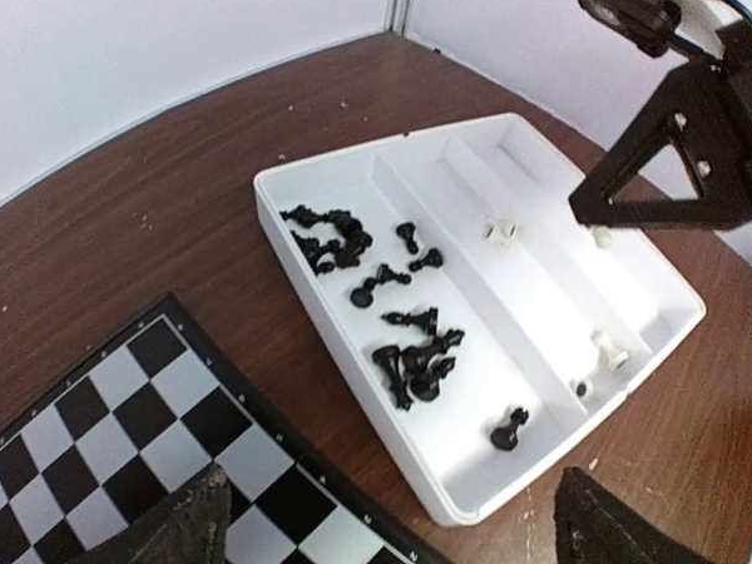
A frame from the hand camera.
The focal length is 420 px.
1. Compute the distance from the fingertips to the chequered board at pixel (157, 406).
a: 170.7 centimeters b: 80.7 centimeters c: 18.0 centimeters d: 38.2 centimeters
c: 18.0 centimeters
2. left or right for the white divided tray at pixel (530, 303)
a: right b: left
a: right
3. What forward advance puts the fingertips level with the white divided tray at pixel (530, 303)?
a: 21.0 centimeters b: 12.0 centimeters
a: 21.0 centimeters
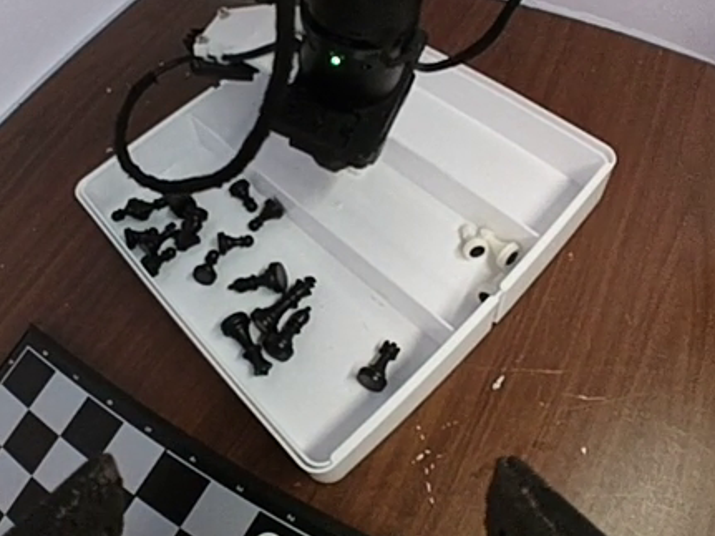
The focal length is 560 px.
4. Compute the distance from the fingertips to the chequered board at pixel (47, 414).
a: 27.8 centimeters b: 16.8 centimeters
a: 27.8 centimeters
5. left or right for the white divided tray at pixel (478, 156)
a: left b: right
b: right
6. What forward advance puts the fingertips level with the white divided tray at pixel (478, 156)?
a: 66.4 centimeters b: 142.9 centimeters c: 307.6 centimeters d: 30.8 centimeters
d: 30.8 centimeters
